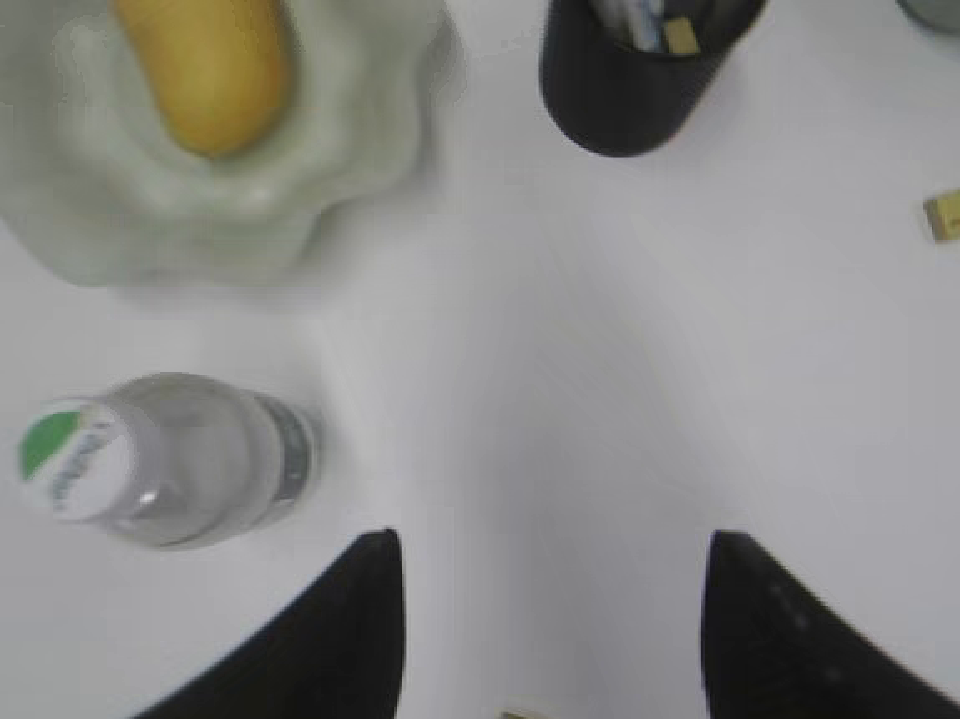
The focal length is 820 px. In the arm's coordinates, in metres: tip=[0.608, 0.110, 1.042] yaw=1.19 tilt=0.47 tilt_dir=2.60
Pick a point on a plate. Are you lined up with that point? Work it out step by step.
Plate: at (359, 159)
Spot straight below the gripper: (497, 500)
Error right in the picture ≈ -0.062 m
Error up in the picture ≈ 0.146 m
Picture right, in the arm's axes = (cos(yaw), sin(yaw)) = (cos(1.19), sin(1.19)) = (0.372, 0.928)
Picture up, in the arm's axes = (-sin(yaw), cos(yaw)) = (-0.928, 0.372)
Move = error right * picture right + error up * picture up = -0.062 * (0.372, 0.928) + 0.146 * (-0.928, 0.372) = (-0.159, -0.003) m
New position = tip + move = (0.608, 0.110) + (-0.159, -0.003) = (0.449, 0.107) m
Length of the move = sqrt((-0.159)^2 + (-0.003)^2) = 0.159 m
Lined up (within 0.02 m)? 0.159 >= 0.02, so no
